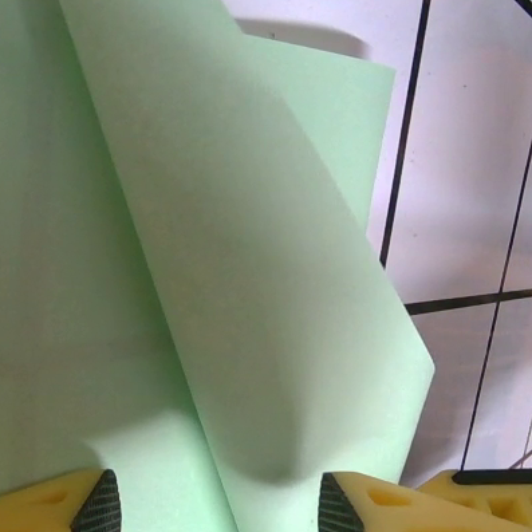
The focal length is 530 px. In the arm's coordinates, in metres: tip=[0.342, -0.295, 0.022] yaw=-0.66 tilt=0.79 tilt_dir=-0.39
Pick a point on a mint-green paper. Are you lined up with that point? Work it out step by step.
Mint-green paper: pixel (119, 312)
Spot straight below the gripper: (165, 462)
Error right in the picture ~ -0.009 m
Error up in the picture ~ 0.032 m
Picture right, in the arm's axes = (cos(yaw), sin(yaw)) = (cos(-0.66), sin(-0.66)) = (0.790, -0.613)
Picture up, in the arm's axes = (-sin(yaw), cos(yaw)) = (0.613, 0.790)
Move = error right * picture right + error up * picture up = -0.009 * (0.790, -0.613) + 0.032 * (0.613, 0.790) = (0.013, 0.031) m
Goal = tip + move = (0.342, -0.295) + (0.013, 0.031) = (0.355, -0.264) m
Distance to move = sqrt(0.013**2 + 0.031**2) = 0.034 m
Lined up (within 0.02 m)? 0.034 >= 0.02, so no
